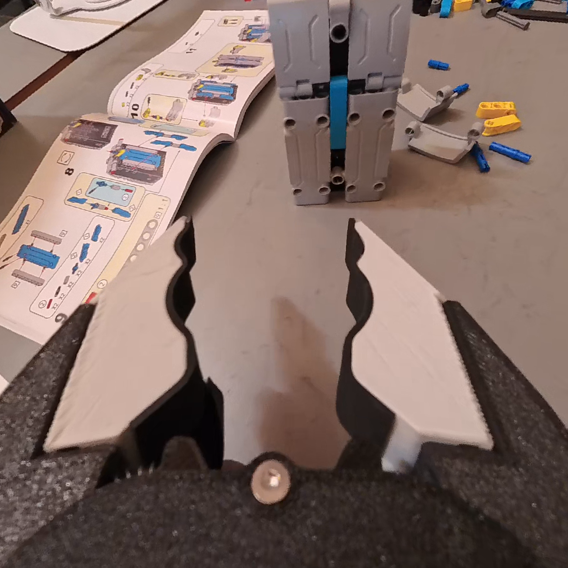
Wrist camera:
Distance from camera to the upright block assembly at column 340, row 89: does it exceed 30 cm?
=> no
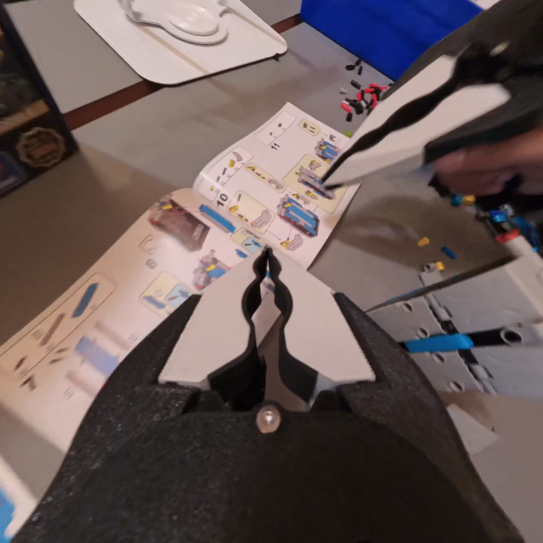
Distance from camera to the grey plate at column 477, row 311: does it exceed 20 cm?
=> no
